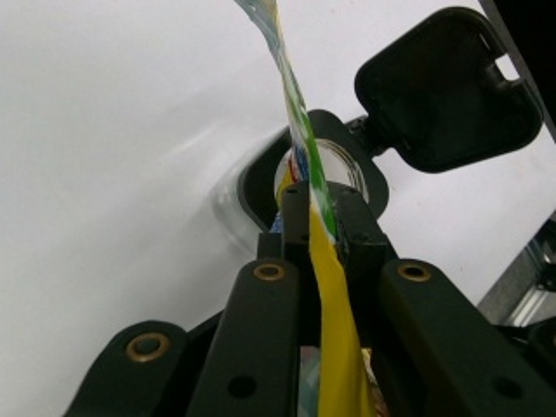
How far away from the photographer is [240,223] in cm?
27.0

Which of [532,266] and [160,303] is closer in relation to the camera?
[160,303]

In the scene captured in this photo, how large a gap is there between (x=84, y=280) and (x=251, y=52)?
0.195m

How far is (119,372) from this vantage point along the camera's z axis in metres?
0.055

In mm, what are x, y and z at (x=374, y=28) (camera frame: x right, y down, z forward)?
(83, -155, 324)

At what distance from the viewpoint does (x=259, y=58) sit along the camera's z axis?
28.3 cm

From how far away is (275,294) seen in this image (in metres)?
0.070

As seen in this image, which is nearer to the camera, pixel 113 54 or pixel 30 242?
pixel 30 242

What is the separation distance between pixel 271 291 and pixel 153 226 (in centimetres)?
19.6

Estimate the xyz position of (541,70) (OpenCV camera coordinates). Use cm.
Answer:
(72.2, -37.9, 102.3)

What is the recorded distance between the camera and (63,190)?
0.754ft

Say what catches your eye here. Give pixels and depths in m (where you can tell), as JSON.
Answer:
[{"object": "small clear jar", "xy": [341, 171]}, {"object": "black hinged lid", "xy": [445, 92], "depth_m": 0.174}]

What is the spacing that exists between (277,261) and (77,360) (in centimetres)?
20.9

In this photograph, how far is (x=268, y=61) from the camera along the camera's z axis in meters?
0.286

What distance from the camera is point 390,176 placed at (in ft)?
1.057

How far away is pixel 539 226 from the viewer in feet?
1.281

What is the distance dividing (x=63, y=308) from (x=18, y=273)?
32mm

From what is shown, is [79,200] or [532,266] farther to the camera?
[532,266]
